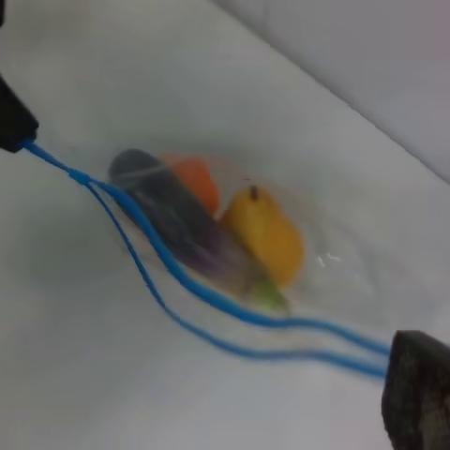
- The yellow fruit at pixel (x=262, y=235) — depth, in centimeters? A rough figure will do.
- It's 44 cm away.
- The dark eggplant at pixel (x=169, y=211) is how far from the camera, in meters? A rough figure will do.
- It's about 0.45 m away.
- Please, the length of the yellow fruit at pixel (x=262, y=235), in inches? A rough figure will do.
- 3 in end to end.
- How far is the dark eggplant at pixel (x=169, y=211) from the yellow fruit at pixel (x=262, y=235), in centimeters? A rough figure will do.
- The distance is about 7 cm.
